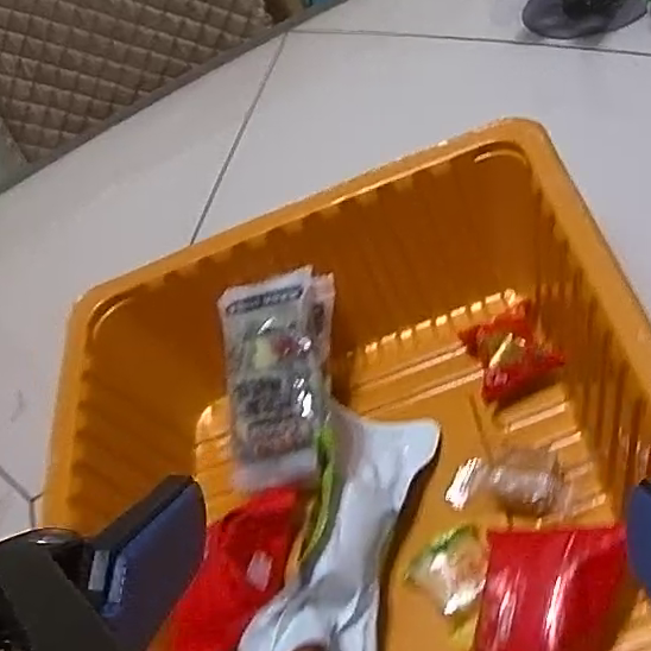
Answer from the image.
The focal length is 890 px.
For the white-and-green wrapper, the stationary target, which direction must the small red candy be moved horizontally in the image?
left
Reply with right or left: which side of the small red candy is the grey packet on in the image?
left
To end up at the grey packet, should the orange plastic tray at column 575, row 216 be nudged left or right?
left
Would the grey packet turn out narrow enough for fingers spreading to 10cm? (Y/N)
Y.
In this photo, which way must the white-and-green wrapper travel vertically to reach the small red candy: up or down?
up
